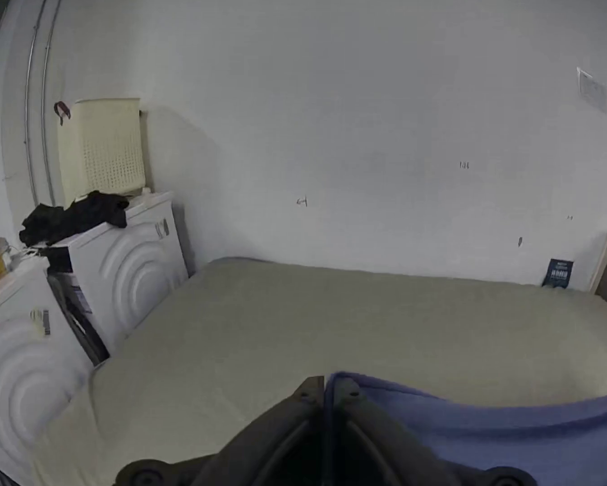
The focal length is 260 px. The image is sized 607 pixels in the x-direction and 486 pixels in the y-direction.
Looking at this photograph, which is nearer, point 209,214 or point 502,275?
point 502,275

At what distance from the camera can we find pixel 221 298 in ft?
2.864

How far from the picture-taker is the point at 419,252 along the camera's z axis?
0.996 meters

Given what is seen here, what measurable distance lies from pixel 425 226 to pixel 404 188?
0.177 meters

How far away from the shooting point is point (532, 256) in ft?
2.777

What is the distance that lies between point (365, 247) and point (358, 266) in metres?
0.095

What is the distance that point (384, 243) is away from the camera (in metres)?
1.026

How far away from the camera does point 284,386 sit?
1.730ft

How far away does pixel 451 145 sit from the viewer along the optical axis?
0.818 metres

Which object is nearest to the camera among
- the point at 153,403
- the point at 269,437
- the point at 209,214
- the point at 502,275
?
the point at 269,437

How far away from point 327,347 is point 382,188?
2.077ft

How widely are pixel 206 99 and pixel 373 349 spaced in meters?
1.177

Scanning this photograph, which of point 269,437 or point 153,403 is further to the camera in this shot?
point 153,403

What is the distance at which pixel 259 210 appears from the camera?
3.691 ft

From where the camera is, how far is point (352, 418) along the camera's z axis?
0.071 m

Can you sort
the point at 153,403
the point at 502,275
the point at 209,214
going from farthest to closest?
the point at 209,214
the point at 502,275
the point at 153,403

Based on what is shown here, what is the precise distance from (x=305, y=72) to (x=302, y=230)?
657mm

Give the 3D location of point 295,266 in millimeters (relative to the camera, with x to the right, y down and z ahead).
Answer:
(-34, 101, 1085)

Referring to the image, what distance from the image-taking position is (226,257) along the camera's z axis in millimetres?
1192

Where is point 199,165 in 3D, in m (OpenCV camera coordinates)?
(-0.488, -0.369, 1.118)

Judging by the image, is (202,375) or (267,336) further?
(267,336)

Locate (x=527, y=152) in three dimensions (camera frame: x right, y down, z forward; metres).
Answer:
(0.871, -0.401, 0.719)

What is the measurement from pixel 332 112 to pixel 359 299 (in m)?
0.702
